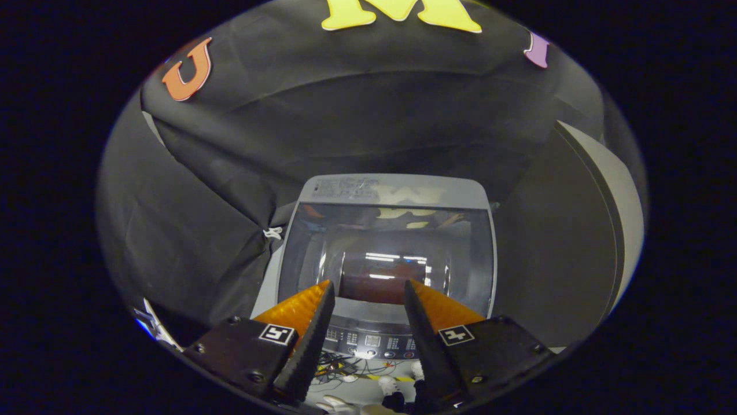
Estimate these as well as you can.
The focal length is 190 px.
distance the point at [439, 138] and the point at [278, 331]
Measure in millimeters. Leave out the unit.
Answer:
666
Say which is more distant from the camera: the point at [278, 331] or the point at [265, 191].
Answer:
point at [265, 191]
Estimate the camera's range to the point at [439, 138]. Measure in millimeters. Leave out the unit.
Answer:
559
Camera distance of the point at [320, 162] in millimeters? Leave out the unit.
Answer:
694
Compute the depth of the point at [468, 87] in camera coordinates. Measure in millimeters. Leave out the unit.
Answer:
349
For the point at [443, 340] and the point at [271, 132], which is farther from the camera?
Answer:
point at [271, 132]
